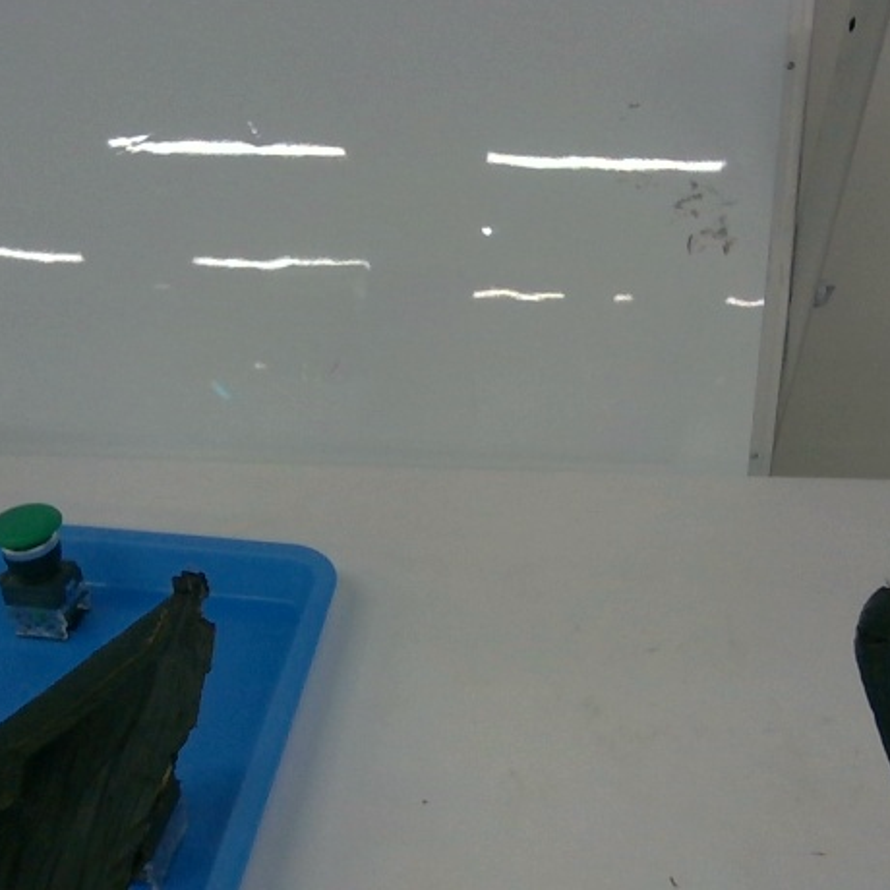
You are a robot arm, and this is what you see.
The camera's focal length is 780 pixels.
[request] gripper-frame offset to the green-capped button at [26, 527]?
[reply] The hand-frame displacement from the fingertips to the green-capped button at [26, 527] is 25.2 cm left, 17.8 cm down and 26.0 cm forward.
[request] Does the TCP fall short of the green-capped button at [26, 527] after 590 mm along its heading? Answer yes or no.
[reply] no
